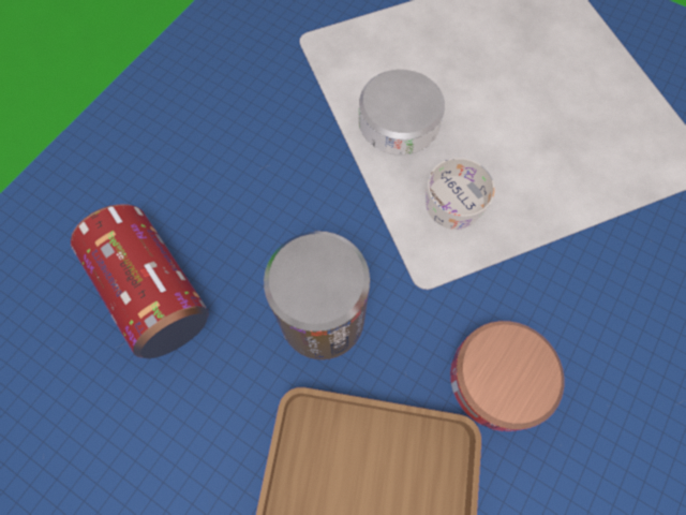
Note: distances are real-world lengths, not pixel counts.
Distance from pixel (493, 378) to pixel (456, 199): 17.6 centimetres
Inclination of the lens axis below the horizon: 68 deg
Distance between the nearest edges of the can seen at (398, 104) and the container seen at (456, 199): 3.5 centimetres
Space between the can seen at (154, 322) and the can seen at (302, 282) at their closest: 5.8 centimetres
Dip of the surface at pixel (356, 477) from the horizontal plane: 0 deg
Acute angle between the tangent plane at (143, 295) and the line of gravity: 90 deg
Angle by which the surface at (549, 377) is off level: 0 deg
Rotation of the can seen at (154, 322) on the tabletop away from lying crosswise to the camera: 54 deg
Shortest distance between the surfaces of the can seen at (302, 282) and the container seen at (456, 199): 10.3 centimetres
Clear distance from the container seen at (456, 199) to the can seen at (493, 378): 9.7 centimetres
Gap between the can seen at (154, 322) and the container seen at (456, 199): 21.9 centimetres
